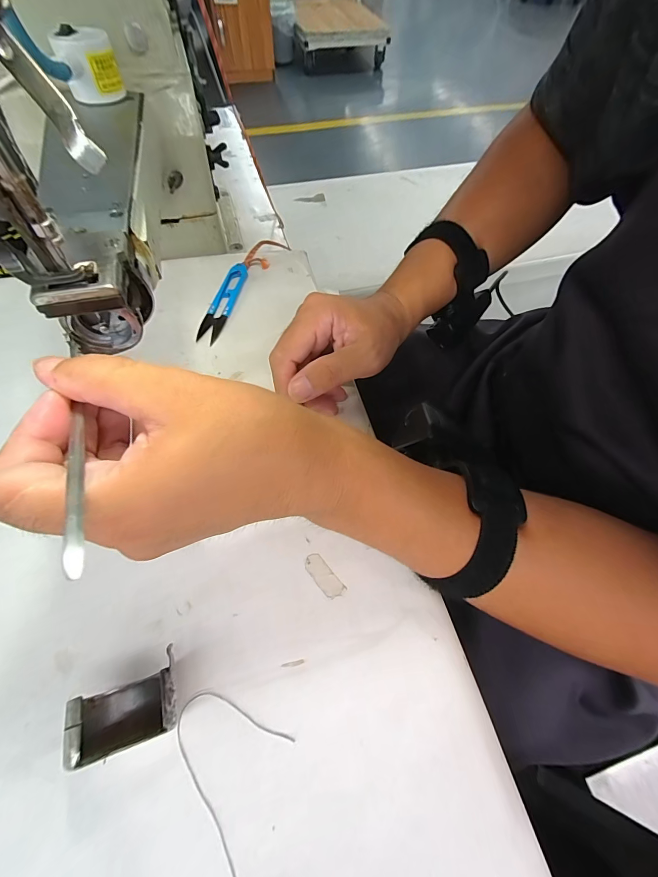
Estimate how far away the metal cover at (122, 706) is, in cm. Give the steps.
Edge pixels: (170, 645), (65, 770)
Real span ~ 8.1 cm
Span in pixels = sqrt((170 - 65)**2 + (770 - 645)**2) = 163 px
Focal length ~ 350 px
Depth = focal length * real span / span in pixels = 350 * 8.1 / 163 = 17.4 cm
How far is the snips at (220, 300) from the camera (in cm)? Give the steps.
Edge pixels: (240, 262), (199, 340)
Real span ~ 8.6 cm
Span in pixels = sqrt((240 - 199)**2 + (340 - 262)**2) = 88 px
Depth = focal length * real span / span in pixels = 350 * 8.6 / 88 = 34.2 cm
